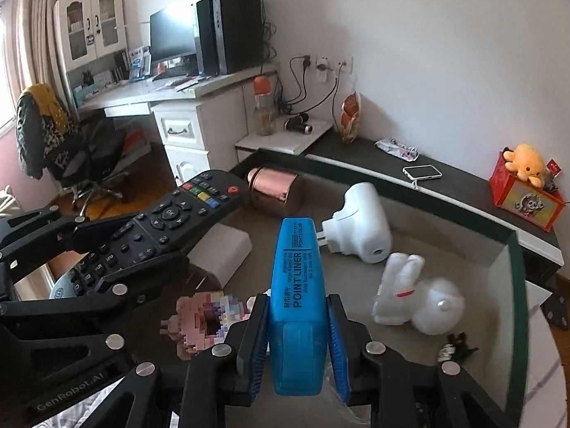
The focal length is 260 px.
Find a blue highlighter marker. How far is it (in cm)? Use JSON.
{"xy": [297, 286], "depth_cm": 11.1}
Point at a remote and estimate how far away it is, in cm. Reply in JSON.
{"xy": [169, 220], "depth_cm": 13.4}
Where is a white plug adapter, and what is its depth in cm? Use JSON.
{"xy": [361, 224], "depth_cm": 19.3}
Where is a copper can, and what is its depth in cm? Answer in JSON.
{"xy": [274, 191], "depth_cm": 23.3}
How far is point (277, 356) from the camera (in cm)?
8.9
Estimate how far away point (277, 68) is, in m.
1.02
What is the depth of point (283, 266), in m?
0.12
